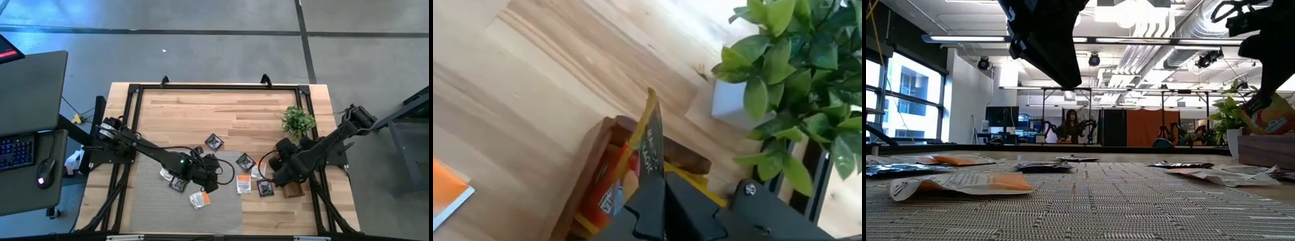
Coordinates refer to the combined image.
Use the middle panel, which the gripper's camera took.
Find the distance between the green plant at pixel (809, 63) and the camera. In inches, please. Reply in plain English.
The green plant at pixel (809, 63) has a depth from the camera of 7.0 inches.
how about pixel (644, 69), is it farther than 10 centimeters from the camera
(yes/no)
Yes.
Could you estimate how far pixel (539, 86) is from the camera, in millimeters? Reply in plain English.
The camera is separated from pixel (539, 86) by 213 millimeters.
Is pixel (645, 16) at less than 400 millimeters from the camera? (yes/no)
Yes.
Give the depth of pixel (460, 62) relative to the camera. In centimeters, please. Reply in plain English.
Seen from the camera, pixel (460, 62) lies at a depth of 19.5 centimeters.
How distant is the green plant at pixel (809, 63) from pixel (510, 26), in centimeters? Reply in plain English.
The distance from pixel (510, 26) to the green plant at pixel (809, 63) is 20.9 centimeters.
